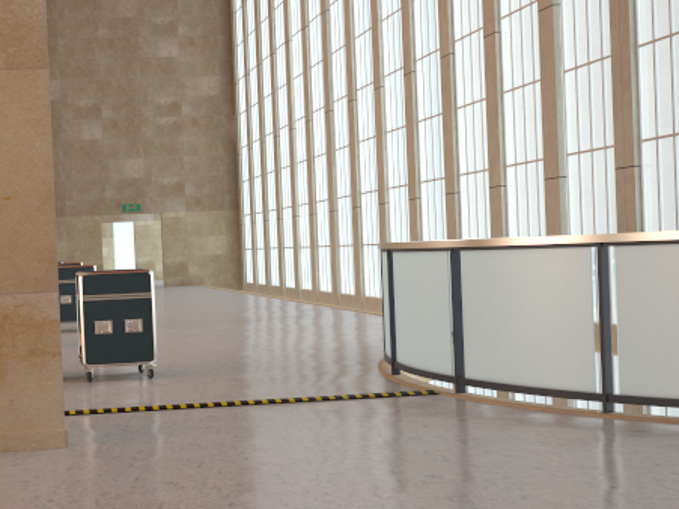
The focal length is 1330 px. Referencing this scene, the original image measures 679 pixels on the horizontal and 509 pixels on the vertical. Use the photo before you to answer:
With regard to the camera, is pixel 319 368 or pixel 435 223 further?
pixel 435 223

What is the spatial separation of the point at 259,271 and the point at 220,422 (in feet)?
162

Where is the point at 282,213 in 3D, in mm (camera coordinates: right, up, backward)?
(-2449, 1752, -56608)

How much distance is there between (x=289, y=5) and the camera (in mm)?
53331

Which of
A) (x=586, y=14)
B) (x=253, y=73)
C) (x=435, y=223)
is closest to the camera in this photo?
(x=586, y=14)

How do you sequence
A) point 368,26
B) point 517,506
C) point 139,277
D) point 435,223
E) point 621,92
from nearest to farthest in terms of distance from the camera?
point 517,506, point 139,277, point 621,92, point 435,223, point 368,26

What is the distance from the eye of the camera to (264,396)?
52.0ft

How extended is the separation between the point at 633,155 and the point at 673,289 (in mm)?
12181

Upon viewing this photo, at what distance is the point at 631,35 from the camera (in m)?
24.6

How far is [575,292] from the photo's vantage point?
13.6 meters

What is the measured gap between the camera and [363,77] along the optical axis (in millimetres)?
43001

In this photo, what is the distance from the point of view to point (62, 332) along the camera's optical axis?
30541mm

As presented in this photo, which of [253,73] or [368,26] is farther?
[253,73]

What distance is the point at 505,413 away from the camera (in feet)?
45.0

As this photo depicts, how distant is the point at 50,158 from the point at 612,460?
18.3 ft

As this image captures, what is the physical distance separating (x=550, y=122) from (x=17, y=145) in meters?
17.8

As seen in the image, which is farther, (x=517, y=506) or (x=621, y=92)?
(x=621, y=92)

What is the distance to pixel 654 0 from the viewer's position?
78.5ft

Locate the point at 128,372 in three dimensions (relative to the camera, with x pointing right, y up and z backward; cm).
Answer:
(-313, -176, -1958)

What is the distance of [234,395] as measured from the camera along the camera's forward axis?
16.1 m

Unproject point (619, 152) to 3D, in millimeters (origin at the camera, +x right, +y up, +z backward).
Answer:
(5064, 1848, -25116)

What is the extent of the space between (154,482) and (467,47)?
2458 cm

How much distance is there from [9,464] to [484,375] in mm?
5752
